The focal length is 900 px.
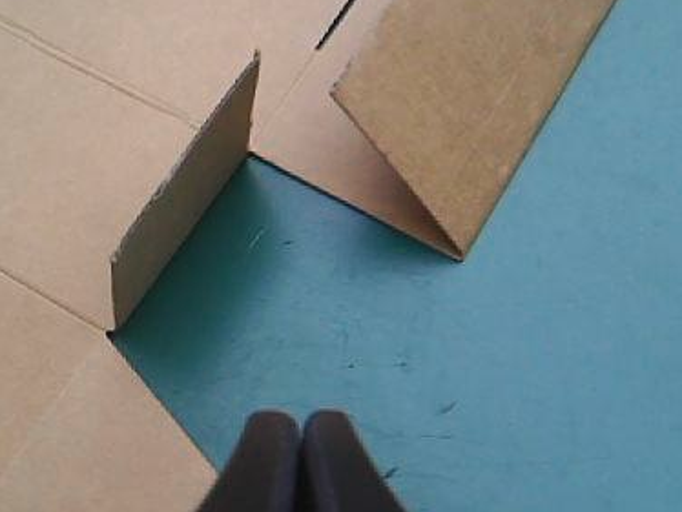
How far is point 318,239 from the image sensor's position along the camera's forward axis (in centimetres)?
36.5

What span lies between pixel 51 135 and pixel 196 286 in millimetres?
98

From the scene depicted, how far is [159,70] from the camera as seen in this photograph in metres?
0.399

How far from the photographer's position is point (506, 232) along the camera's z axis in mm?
364

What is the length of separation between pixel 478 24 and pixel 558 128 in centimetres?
6.3

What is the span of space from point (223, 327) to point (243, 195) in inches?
2.28

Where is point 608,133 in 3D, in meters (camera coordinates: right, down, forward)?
(0.110, -0.051, 0.380)

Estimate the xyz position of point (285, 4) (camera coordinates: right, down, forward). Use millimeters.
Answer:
(-26, -116, 411)

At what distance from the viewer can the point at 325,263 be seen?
36.1cm

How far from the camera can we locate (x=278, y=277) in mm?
359

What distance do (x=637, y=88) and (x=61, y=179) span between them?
247 mm

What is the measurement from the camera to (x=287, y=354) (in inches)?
13.63

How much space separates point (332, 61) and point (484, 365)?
15.0 cm

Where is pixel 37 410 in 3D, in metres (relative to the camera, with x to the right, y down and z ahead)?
(-0.116, 0.059, 0.339)

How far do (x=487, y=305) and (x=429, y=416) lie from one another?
50mm

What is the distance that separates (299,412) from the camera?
0.337 m

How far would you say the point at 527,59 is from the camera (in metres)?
0.368

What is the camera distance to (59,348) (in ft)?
1.143
